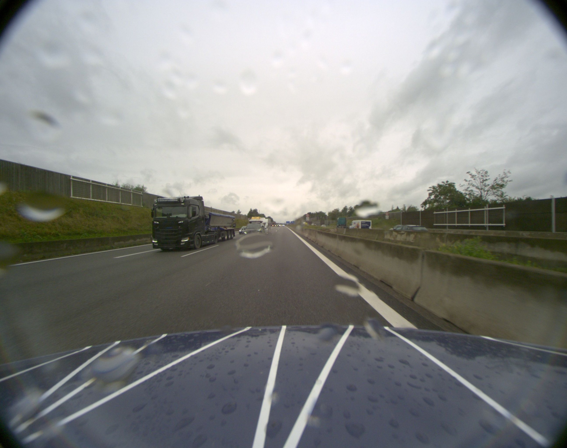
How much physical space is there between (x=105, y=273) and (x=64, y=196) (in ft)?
68.6

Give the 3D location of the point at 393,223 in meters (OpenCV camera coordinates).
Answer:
(29.67, -0.73, 54.45)

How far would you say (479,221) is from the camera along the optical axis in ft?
84.8

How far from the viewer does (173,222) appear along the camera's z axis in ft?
41.6

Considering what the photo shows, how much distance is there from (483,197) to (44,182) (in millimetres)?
67217

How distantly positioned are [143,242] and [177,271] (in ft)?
51.1

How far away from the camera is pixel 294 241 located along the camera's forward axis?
60.8ft

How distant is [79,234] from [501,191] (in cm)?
6425

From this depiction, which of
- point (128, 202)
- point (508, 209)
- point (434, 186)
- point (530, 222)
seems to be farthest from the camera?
point (434, 186)

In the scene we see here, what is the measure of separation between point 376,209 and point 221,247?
2913 inches

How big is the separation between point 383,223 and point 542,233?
38.4 meters

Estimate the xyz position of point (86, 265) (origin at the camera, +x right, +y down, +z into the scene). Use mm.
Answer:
(-9499, 1875, 9528)

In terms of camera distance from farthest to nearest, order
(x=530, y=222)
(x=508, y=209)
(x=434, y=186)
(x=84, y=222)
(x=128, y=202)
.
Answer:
(x=434, y=186), (x=128, y=202), (x=508, y=209), (x=530, y=222), (x=84, y=222)

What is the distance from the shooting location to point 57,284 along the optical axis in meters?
6.33

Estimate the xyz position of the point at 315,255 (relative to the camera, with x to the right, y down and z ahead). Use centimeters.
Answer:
(160, 152, 1021)

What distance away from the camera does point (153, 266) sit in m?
8.76

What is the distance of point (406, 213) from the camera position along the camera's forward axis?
1625 inches

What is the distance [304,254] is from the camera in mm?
10724

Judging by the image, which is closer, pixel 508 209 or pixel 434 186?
pixel 508 209

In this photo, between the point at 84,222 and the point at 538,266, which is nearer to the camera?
the point at 538,266

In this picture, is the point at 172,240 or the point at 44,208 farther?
the point at 44,208

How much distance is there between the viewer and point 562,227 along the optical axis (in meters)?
18.1

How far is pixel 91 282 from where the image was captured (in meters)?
6.51
